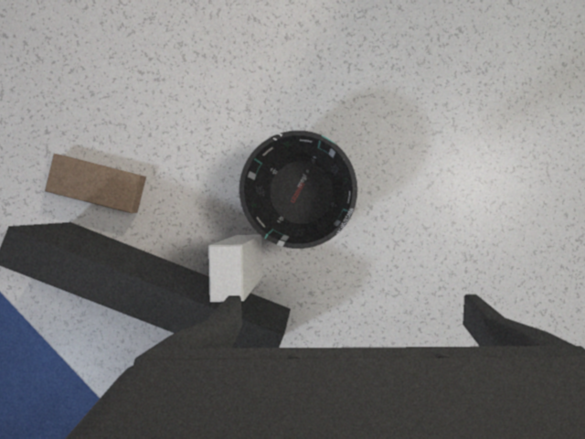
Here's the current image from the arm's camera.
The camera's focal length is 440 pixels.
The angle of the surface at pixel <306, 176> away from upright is 90 degrees.
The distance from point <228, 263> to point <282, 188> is 0.085 metres.
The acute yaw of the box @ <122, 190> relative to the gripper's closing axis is 15 degrees.
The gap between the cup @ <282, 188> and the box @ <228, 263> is 0.006 metres.
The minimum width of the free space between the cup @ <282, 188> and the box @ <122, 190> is 0.074 metres.
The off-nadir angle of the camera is 4 degrees.
